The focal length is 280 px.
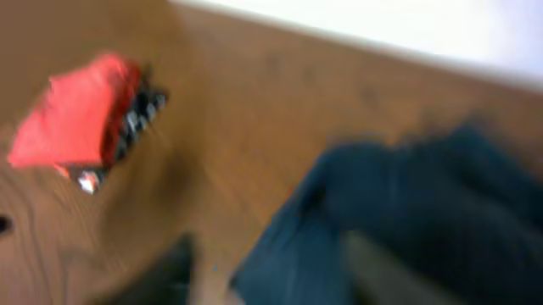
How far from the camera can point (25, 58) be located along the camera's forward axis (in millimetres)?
849

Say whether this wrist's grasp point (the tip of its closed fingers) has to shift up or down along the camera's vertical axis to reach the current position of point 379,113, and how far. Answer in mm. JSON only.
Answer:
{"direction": "up", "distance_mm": 89}

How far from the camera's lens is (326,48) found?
483 mm

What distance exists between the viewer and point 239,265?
1.084 feet

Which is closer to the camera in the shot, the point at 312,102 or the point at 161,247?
the point at 161,247

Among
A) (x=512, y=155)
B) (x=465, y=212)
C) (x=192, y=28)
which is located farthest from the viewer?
(x=192, y=28)

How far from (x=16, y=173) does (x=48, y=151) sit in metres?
0.192

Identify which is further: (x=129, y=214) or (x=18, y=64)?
(x=18, y=64)

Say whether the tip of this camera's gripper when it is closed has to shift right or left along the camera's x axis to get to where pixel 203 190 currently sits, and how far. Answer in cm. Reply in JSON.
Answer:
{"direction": "left", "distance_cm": 9.6}

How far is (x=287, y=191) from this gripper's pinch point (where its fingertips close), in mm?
271

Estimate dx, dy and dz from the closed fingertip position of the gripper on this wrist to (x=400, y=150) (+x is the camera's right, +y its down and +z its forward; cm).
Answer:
(16.4, -3.6, 24.5)

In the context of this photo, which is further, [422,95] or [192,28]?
[192,28]

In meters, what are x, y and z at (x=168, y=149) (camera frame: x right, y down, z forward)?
(-0.171, -0.003, 0.468)

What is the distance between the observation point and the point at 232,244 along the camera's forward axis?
0.348m

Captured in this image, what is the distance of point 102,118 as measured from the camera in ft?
1.517

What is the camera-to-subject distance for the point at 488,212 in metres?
0.258

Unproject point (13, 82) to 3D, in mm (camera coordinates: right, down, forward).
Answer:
(-740, -199, 789)

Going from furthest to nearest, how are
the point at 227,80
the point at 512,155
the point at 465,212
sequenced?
the point at 227,80 → the point at 512,155 → the point at 465,212

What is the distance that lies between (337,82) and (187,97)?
281 millimetres

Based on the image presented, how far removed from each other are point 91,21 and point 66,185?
2.090 ft

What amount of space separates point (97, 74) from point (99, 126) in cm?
12.7

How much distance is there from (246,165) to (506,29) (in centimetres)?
35.8

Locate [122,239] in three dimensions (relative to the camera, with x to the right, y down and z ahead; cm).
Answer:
(-21.4, 12.9, 39.9)

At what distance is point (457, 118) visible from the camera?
34.7 centimetres

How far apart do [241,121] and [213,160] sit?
0.079 metres

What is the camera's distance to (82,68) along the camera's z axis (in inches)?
28.23

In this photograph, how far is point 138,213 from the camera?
0.415 meters
